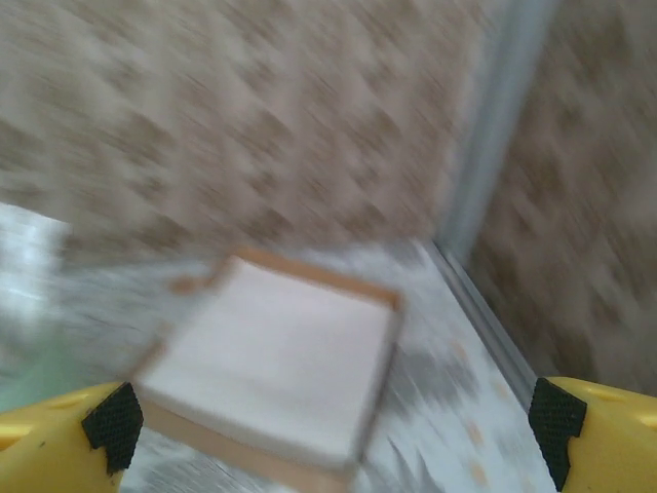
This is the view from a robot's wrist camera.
The blurred wooden tray at <277, 359> appears at a camera distance of 14.9 in.
Seen from the camera, pixel <263, 198> lies at a depth of 21.6 in.
Pixel <551, 158> sits deeper in the scene than pixel <248, 379>, by 2.7 in.
Measured from the camera, pixel <300, 384> is 14.2 in away.
In camera coordinates, pixel <631, 469> has a depth of 2.6 in.
From the lens, pixel <314, 68> is about 17.9 in away.
Pixel <455, 456> is at a depth of 14.1 in.
In the real scene, pixel <248, 379> and the blurred wooden tray at <277, 359> are separated by 1.3 in, point to point.
